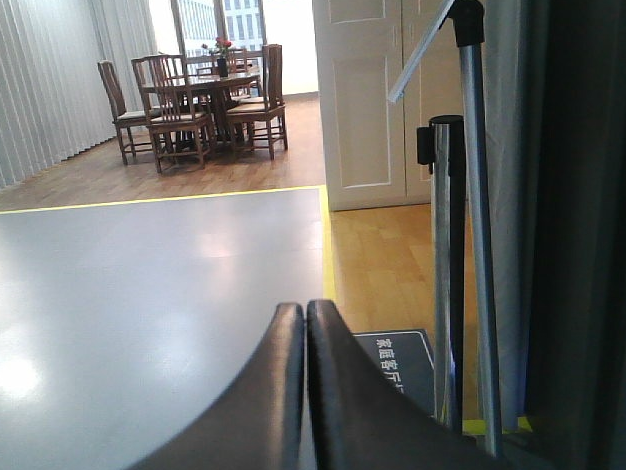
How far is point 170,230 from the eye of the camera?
2.95 m

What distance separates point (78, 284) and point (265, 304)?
3.341ft

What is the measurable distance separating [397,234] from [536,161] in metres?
1.54

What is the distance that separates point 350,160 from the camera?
9.349 feet

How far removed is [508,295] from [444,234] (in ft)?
1.19

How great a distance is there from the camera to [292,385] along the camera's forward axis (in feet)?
0.27

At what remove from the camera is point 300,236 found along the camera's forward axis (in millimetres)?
2632

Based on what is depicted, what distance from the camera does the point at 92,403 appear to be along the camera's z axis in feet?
5.12

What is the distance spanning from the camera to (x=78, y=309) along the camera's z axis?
2157mm

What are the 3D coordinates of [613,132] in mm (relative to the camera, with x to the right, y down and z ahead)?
(474, -163, 786)

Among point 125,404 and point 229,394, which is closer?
point 229,394

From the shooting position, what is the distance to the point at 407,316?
186.1cm

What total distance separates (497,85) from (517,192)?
225mm

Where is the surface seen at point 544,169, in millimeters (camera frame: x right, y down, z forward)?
(471, -134, 1014)

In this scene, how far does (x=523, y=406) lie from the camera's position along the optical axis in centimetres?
128.8

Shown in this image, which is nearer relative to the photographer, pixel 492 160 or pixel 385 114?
pixel 492 160

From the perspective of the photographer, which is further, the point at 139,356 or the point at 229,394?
the point at 139,356

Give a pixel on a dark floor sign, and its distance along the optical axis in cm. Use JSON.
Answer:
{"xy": [395, 365], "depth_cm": 159.8}
